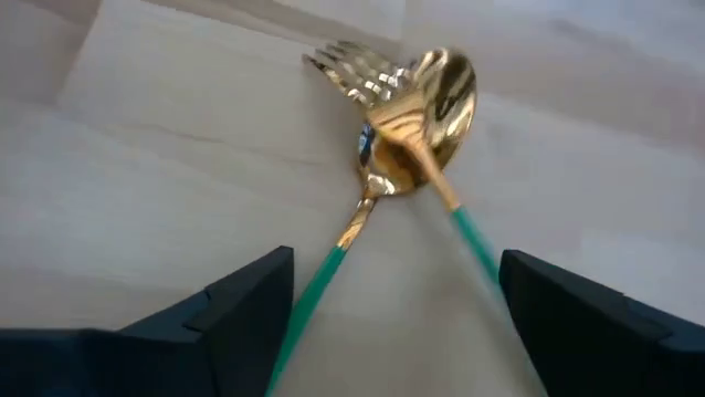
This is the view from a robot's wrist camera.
Between the surface at (493, 201) and the gold fork @ (350, 69), the distance is 0.075 m.
The gold spoon @ (440, 91) and the surface at (95, 81) are 0.119 m apart.
The distance from the camera to the gold spoon @ (440, 91) is 0.129 m.
The camera sees the gold fork @ (350, 69) at a depth of 0.132 m.
The distance from the camera to the surface at (288, 189) is 0.125 m.
In this image, the depth of the surface at (493, 201) is roughly 0.141 m.
The distance from the camera to the surface at (95, 81) comes out to 0.121 m.
